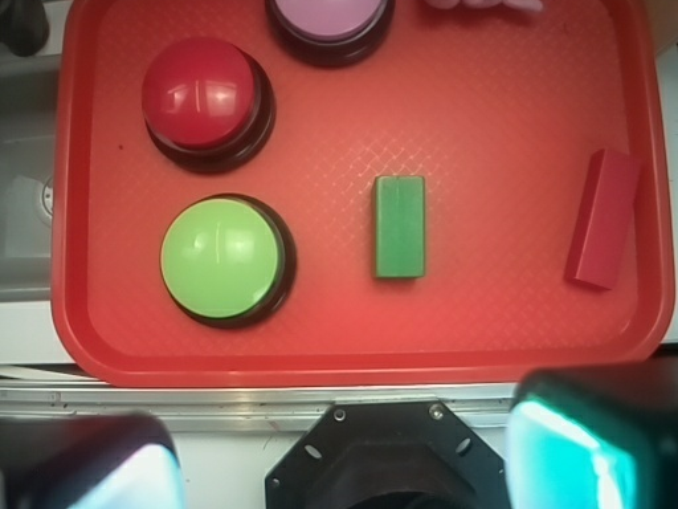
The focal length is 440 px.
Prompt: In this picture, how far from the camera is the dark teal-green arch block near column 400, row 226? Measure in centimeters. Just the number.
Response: 26.1

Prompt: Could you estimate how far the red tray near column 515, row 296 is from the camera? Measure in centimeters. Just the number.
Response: 28.4

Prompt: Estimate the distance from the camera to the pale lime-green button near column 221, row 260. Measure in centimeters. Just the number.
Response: 25.7

